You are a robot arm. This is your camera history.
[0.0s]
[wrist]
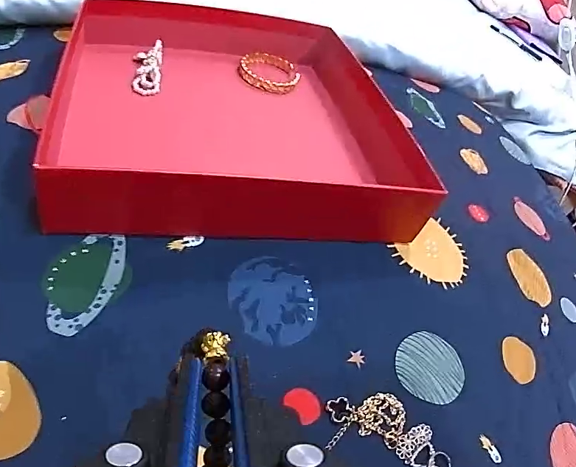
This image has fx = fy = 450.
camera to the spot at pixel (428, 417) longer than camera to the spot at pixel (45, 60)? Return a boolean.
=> False
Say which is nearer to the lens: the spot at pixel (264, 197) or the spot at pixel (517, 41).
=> spot at pixel (264, 197)
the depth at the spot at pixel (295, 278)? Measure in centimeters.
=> 25.9
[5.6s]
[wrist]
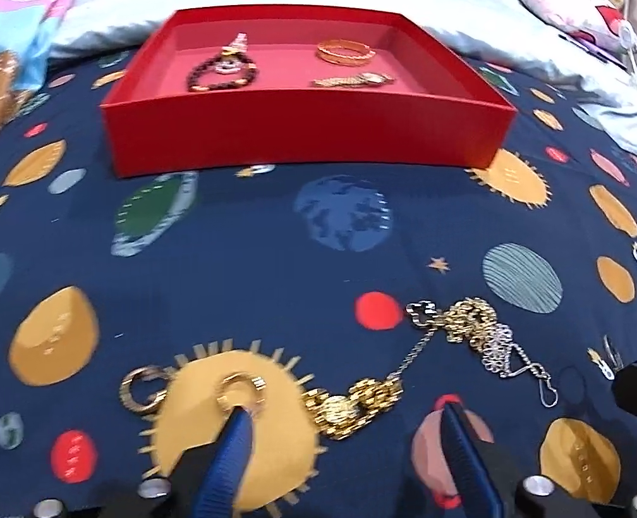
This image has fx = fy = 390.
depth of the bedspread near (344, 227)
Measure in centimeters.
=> 19.4
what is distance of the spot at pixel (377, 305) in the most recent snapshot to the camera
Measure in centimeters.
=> 16.7
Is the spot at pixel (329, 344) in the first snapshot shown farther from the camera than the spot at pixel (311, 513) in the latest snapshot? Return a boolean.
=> True
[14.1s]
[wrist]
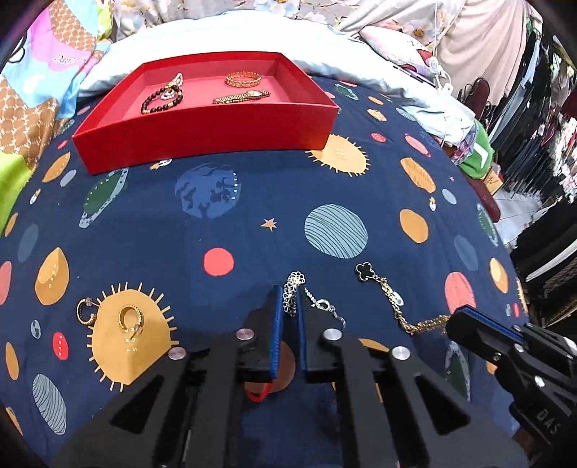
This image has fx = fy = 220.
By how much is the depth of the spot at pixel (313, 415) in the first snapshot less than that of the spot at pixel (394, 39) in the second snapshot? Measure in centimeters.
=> 16.6
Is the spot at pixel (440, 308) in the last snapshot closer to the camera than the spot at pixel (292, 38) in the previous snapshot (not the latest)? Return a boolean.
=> True
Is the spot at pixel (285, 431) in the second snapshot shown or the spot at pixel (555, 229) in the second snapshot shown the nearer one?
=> spot at pixel (285, 431) in the second snapshot shown
